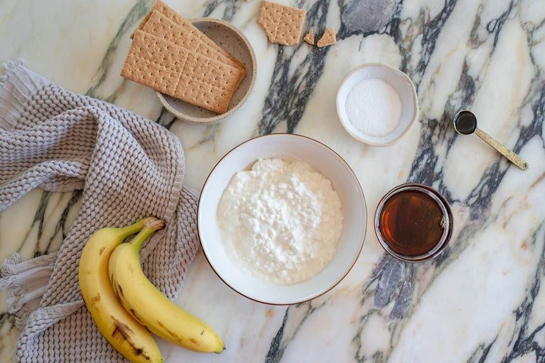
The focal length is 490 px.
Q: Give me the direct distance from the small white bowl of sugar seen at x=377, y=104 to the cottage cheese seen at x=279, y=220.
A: 17.9 cm
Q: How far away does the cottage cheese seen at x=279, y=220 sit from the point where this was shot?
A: 51.7 cm
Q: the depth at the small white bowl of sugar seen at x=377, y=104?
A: 56.6 cm
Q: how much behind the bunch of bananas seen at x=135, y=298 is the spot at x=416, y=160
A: 8.1 cm
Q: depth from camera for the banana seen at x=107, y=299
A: 51.4 cm
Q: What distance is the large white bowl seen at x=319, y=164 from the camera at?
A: 54.5 cm
